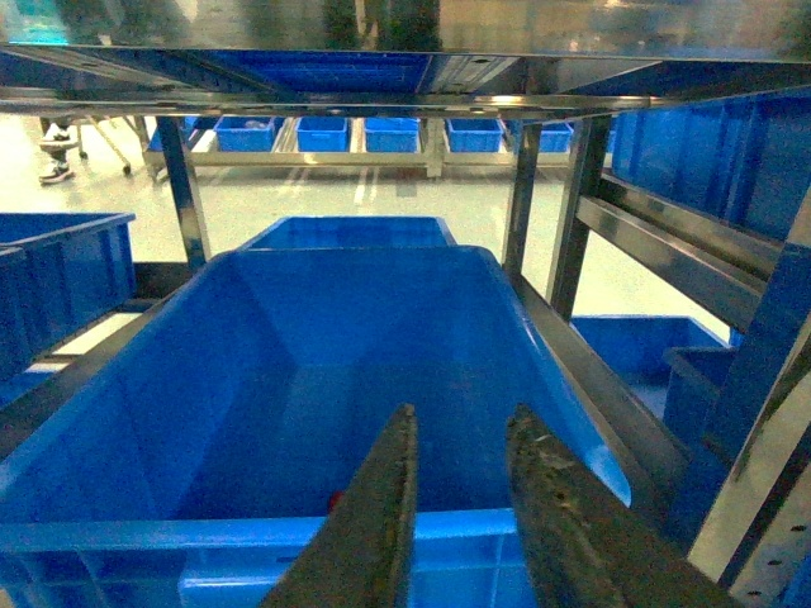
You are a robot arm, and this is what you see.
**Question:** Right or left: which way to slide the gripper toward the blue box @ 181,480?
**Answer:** Going by the photo, left.

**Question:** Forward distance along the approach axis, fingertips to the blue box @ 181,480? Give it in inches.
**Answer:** 9.5 inches ahead.

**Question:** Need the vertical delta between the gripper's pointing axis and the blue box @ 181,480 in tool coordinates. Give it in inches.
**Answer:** Approximately 11.2 inches down.

